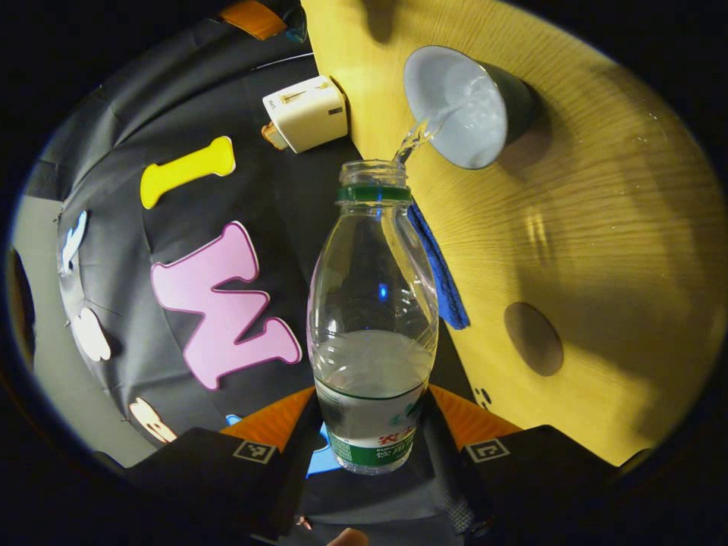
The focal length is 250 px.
Looking through the camera, the spot at pixel (348, 394) is about 9.5 centimeters away.
Looking through the camera, the spot at pixel (312, 196) is about 52.6 centimeters away.
Looking through the camera, the spot at pixel (286, 249) is about 50.2 centimeters away.
Looking through the camera, the spot at pixel (252, 344) is about 46.0 centimeters away.
